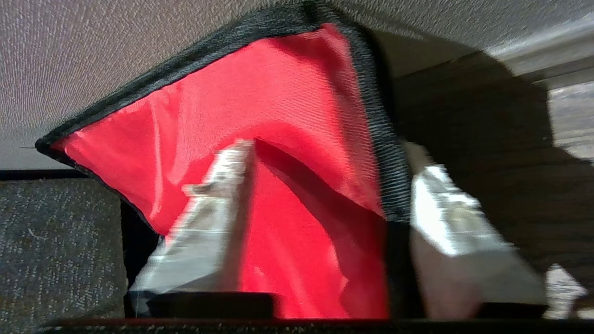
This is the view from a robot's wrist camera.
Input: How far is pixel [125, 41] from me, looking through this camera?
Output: Pixel [125, 41] appears at a camera distance of 0.162 meters.
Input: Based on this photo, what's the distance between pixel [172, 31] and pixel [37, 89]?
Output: From pixel [172, 31] to pixel [37, 89] it is 0.149 meters.
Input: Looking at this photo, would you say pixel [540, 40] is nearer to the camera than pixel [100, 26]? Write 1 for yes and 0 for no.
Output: 0
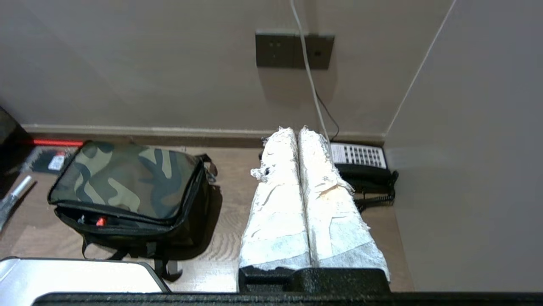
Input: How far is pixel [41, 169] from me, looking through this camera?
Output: Pixel [41, 169] appears at a camera distance of 0.879 meters.
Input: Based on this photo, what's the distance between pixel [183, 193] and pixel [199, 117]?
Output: From pixel [183, 193] to pixel [199, 117] it is 0.285 meters.
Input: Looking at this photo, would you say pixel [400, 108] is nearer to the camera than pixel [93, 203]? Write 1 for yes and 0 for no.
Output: 0
